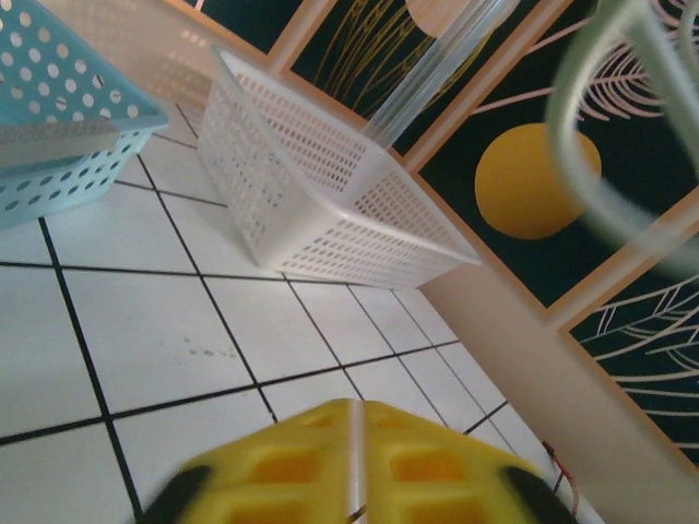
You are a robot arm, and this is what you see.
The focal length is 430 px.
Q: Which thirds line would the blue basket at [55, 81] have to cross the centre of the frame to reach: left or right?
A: right
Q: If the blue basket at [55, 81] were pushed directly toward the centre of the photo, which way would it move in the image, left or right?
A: right
